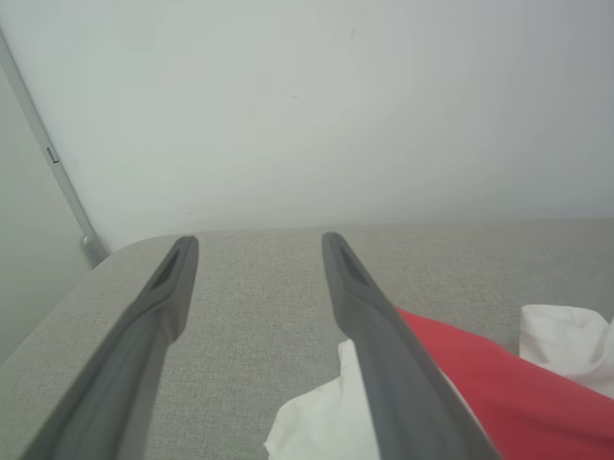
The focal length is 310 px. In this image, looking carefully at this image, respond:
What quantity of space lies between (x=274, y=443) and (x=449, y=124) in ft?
1.850

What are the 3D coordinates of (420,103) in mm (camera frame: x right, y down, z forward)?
(198, -223, 559)

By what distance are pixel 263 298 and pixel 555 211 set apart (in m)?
0.629

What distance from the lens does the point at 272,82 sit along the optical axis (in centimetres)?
55.4

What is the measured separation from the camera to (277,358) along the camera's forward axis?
0.899 feet

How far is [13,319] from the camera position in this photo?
533 millimetres

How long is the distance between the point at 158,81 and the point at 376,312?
2.122ft

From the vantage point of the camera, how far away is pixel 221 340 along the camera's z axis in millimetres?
295

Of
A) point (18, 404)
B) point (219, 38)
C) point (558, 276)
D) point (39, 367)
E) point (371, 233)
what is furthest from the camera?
point (219, 38)

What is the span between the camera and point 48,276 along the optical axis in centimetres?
62.4

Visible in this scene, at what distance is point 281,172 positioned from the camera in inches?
25.30

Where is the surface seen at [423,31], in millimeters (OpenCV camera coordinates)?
(187, -319, 504)

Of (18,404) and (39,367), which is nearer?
(18,404)

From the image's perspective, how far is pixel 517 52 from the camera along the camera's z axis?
51.0 centimetres

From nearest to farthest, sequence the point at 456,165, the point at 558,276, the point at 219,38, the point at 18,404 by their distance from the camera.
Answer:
the point at 18,404, the point at 558,276, the point at 219,38, the point at 456,165

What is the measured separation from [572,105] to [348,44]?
0.393m

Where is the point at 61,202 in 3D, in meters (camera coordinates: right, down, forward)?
(-0.565, -0.062, 0.660)

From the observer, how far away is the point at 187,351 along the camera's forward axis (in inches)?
11.25

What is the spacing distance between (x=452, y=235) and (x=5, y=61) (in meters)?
0.847

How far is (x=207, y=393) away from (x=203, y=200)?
1.665 ft

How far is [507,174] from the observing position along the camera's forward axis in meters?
0.615

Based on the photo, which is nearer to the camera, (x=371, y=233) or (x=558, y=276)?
(x=558, y=276)

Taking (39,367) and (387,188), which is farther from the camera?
(387,188)
